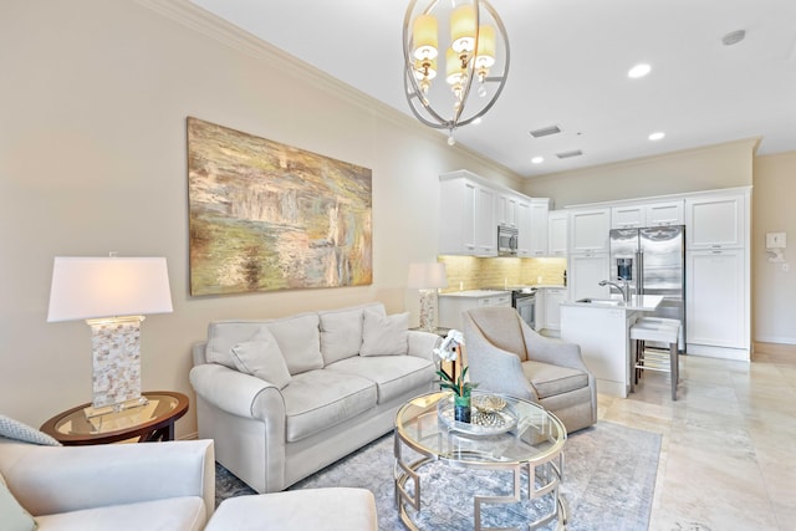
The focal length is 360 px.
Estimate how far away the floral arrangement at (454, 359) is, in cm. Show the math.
Edge pixels: (449, 330), (468, 397)
Physical size ≈ 38.3 cm
Size in the image = √((468 - 449)² + (397 - 330)²) = 70 px
Distance from the camera = focal length × physical size / size in the image = 360 × 38.3 / 70 = 197.0 cm
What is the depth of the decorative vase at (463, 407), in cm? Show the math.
Edge pixels: (463, 395), (463, 422)
Physical size ≈ 14.4 cm
Size in the image = 422 - 395 = 27 px
Distance from the camera = focal length × physical size / size in the image = 360 × 14.4 / 27 = 192.0 cm
